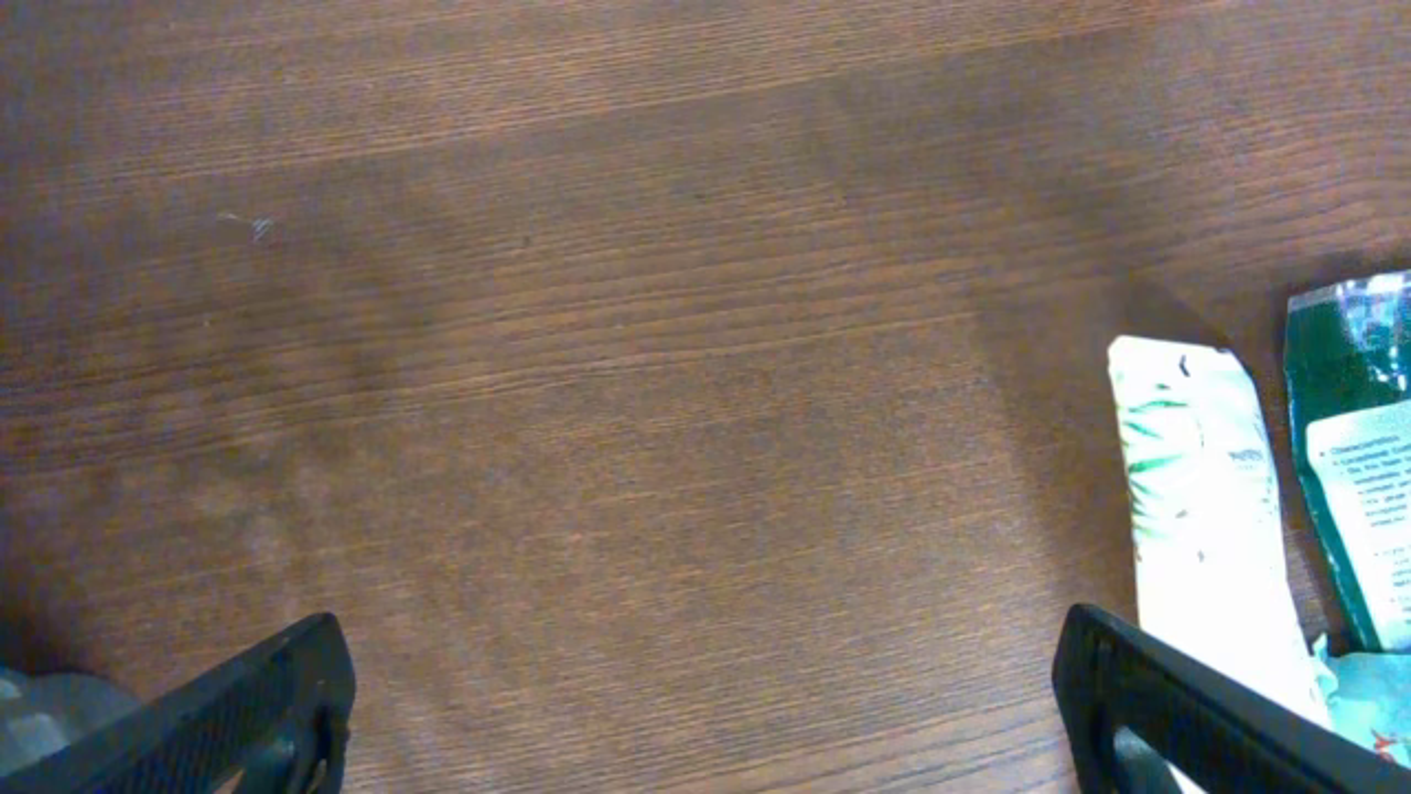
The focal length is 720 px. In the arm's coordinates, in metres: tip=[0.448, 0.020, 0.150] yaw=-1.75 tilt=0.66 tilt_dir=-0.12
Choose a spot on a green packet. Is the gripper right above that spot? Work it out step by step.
Green packet: pixel (1350, 318)
Spot straight below the gripper: (723, 585)
Gap right in the picture ≈ 0.217 m
Gap up in the picture ≈ 0.093 m
Picture right, in the arm's axes = (cos(yaw), sin(yaw)) = (cos(-1.75), sin(-1.75)) = (-0.178, -0.984)
Picture up, in the arm's axes = (-sin(yaw), cos(yaw)) = (0.984, -0.178)
Move = gap right × picture right + gap up × picture up = 0.217 × (-0.178, -0.984) + 0.093 × (0.984, -0.178) = (0.053, -0.230) m
Goal = tip + move = (0.448, 0.020) + (0.053, -0.230) = (0.501, -0.210) m
Distance to move = √(0.053² + (-0.230)²) = 0.236 m
Lined up (within 0.02 m)? 0.236 ≥ 0.02, so no
